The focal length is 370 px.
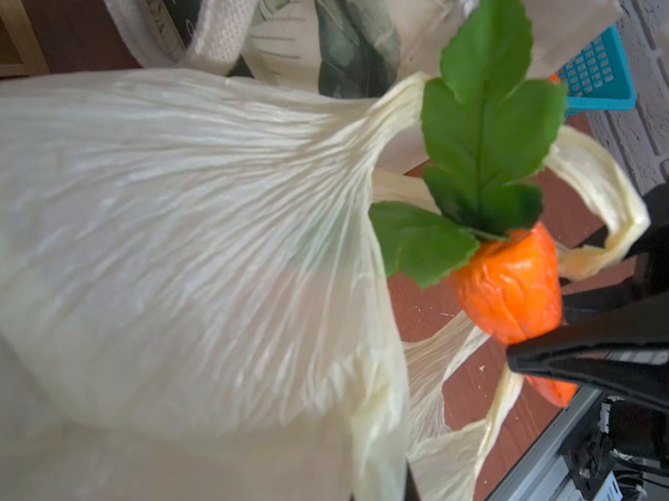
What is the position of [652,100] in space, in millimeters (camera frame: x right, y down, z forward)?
(526, -232, 541)

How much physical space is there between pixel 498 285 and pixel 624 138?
2.290 ft

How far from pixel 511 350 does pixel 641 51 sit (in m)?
0.68

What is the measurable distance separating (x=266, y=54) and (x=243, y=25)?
0.084ft

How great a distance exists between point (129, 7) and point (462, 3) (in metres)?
0.21

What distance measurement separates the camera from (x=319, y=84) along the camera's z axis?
0.16 meters

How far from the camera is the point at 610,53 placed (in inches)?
18.09

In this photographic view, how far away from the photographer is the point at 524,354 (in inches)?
5.07

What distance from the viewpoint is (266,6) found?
16.2 centimetres

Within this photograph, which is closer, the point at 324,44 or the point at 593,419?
the point at 324,44

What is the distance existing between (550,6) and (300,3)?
4.26 inches

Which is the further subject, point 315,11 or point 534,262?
point 315,11

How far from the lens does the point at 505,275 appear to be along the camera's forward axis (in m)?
0.11

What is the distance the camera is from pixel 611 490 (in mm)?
421

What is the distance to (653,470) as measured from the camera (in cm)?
37.5

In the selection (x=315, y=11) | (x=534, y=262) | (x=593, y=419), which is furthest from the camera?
(x=593, y=419)

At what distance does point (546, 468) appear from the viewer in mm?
394

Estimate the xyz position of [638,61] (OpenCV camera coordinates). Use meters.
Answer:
(0.500, -0.292, 0.542)

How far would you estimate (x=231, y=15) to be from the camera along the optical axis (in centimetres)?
14.1

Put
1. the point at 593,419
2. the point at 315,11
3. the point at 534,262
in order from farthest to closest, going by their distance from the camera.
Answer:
1. the point at 593,419
2. the point at 315,11
3. the point at 534,262

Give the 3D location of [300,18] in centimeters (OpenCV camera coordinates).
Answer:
(-1.3, -9.0, 15.8)

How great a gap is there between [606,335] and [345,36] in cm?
13.9
